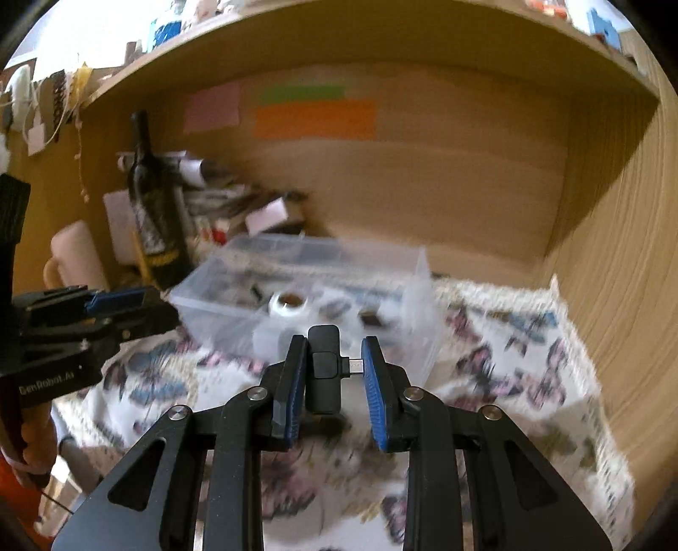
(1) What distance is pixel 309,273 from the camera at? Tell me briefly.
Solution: I'd say 14.9 inches.
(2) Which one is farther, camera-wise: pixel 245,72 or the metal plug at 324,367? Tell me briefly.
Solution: Probably pixel 245,72.
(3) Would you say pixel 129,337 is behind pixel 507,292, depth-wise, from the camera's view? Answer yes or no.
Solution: No
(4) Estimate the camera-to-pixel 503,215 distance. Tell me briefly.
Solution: 13.4 inches.
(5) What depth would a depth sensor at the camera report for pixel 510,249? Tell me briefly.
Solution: 14.2 inches from the camera.
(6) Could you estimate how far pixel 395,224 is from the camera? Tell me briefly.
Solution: Somewhere near 16.2 inches.
